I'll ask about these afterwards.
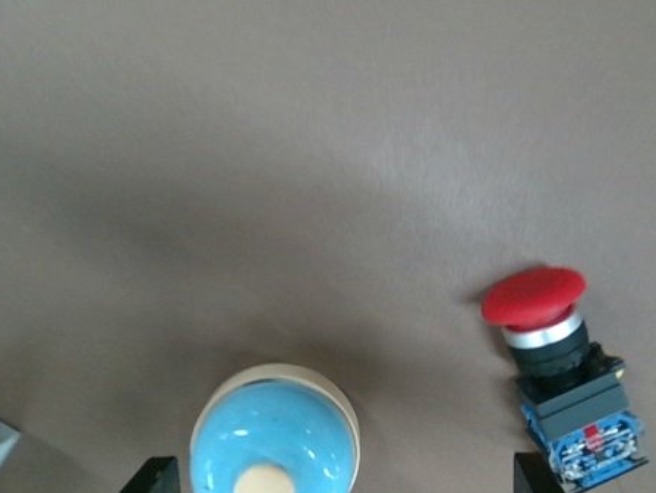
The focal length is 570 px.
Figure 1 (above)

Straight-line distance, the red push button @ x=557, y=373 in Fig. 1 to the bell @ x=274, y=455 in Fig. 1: 100 mm.
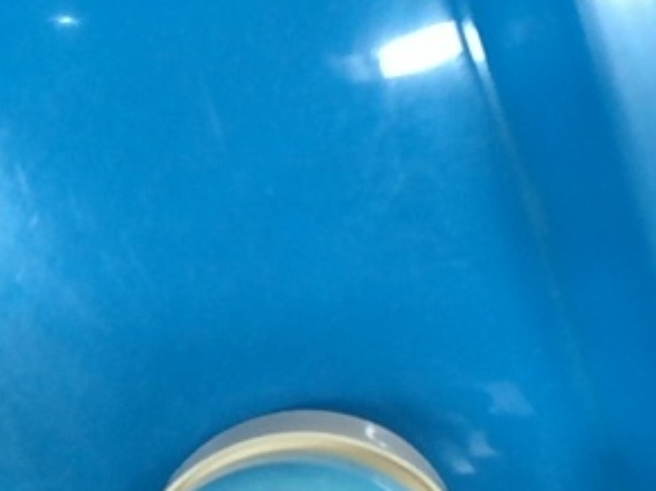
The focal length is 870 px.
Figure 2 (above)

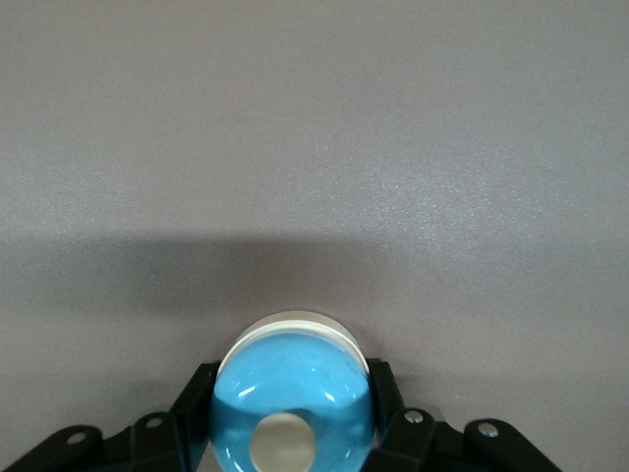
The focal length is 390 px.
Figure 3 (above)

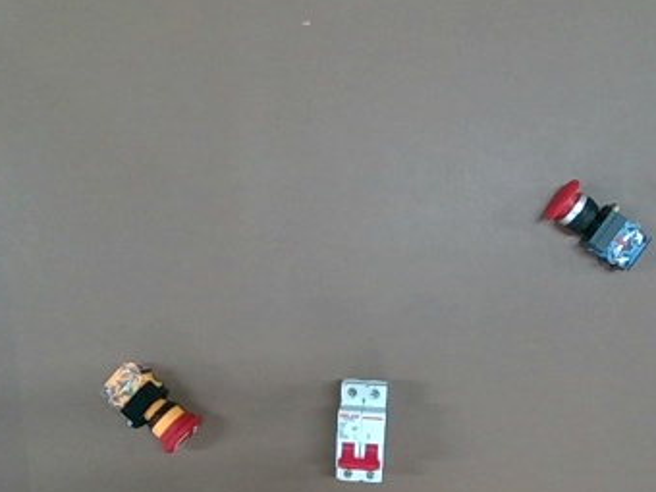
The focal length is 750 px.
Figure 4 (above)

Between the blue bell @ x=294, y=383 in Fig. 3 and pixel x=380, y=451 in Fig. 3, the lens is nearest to pixel x=380, y=451 in Fig. 3.
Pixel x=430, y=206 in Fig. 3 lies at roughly 153 mm from the camera.
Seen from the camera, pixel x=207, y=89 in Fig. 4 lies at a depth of 628 mm.
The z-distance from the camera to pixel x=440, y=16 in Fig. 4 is 612 mm.
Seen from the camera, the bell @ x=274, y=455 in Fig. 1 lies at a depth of 188 mm.
